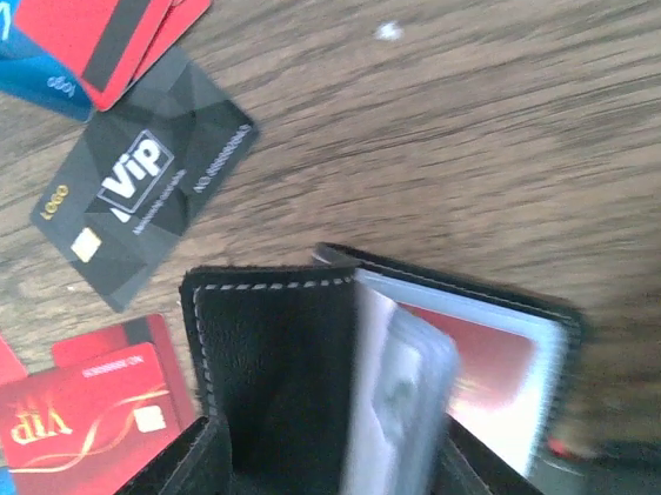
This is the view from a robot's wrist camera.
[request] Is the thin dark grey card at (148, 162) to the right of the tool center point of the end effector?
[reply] no
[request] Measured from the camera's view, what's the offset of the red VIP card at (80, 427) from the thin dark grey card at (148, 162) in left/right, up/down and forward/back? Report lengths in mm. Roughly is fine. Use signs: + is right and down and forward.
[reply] [-34, +98, +19]
